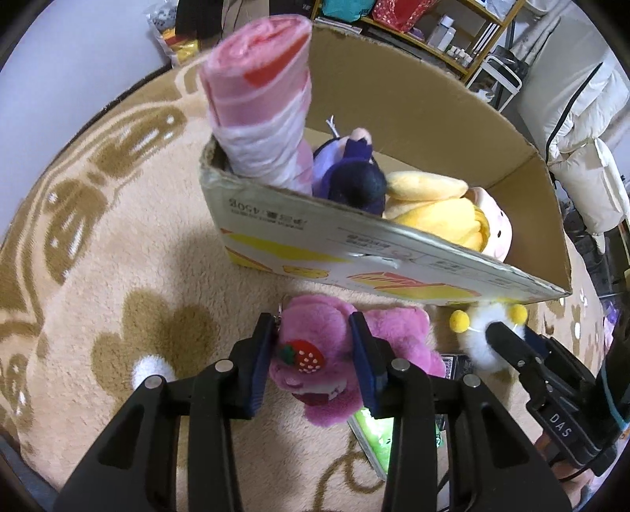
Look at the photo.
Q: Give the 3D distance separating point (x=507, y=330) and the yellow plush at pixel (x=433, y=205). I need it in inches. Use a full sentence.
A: As the crow flies, point (x=507, y=330) to the yellow plush at pixel (x=433, y=205) is 4.3 in.
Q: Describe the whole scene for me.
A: An open cardboard box holding soft items sits on a fuzzy beige surface with brown patterns. More plush items lie in front of it near black gripper jaws, and a second black gripper reaches in from the right. Shelves and white bundled fabric are visible in the background.
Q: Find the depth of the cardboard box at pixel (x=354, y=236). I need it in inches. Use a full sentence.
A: From the viewpoint of this photo, the cardboard box at pixel (x=354, y=236) is 3.1 in away.
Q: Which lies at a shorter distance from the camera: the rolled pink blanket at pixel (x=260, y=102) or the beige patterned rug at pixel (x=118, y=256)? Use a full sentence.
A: Weighing the rolled pink blanket at pixel (x=260, y=102) against the beige patterned rug at pixel (x=118, y=256) for camera distance, the nearer is the rolled pink blanket.
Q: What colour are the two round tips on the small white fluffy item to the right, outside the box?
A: Yellow.
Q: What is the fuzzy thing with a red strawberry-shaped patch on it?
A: It is a pink plush toy.
